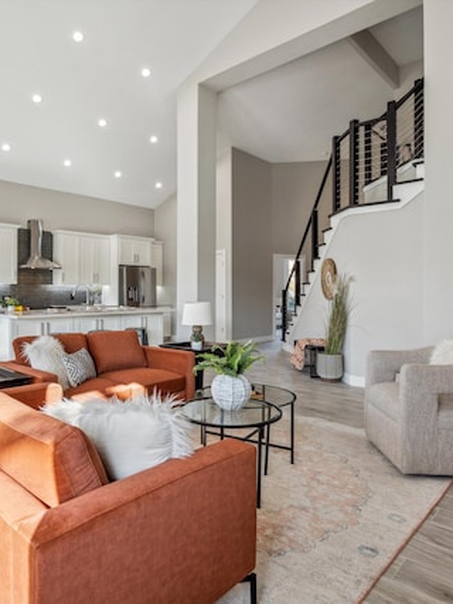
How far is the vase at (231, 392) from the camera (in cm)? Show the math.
Opposite edges: (210, 391), (251, 391)
True size ≈ 27.3 cm
Size in pixels = 251 − 210 = 41 px
Focal length ≈ 420 px
Distance = focal length × true size ÷ size in pixels = 420 × 27.3 ÷ 41 = 279.7 cm
